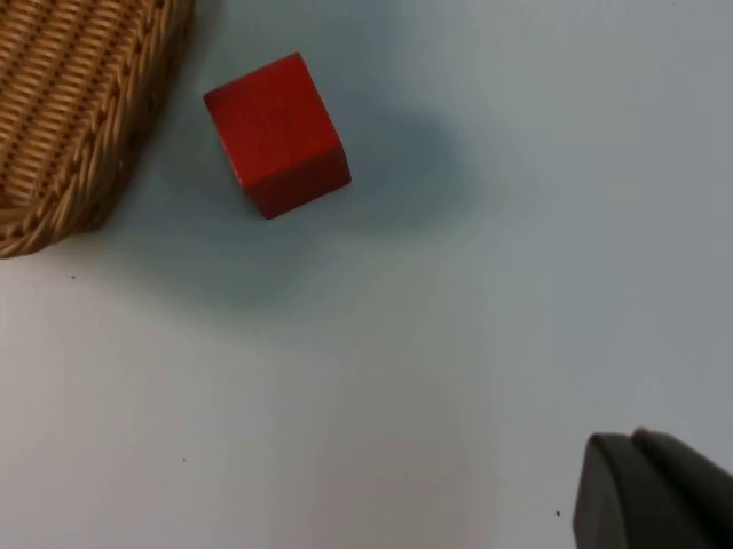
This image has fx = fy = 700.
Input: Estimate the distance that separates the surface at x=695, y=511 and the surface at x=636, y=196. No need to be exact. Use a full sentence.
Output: The distance from the surface at x=695, y=511 to the surface at x=636, y=196 is 27 cm.
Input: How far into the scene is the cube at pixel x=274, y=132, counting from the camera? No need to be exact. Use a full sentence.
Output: The range from the camera to the cube at pixel x=274, y=132 is 31 cm.
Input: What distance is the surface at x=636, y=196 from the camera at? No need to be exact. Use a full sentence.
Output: The surface at x=636, y=196 appears at a camera distance of 34 cm.
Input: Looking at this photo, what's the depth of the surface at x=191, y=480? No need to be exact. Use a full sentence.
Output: The estimated depth of the surface at x=191, y=480 from the camera is 33 cm.
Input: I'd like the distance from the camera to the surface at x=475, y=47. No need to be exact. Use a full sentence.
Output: The distance between the camera and the surface at x=475, y=47 comes out to 36 cm.
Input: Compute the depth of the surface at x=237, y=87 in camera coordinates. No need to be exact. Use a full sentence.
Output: The camera sees the surface at x=237, y=87 at a depth of 31 cm.
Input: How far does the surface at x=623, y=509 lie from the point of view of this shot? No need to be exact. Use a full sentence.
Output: The surface at x=623, y=509 sits 9 cm from the camera.
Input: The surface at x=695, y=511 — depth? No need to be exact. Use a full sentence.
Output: In this image, the depth of the surface at x=695, y=511 is roughly 9 cm.
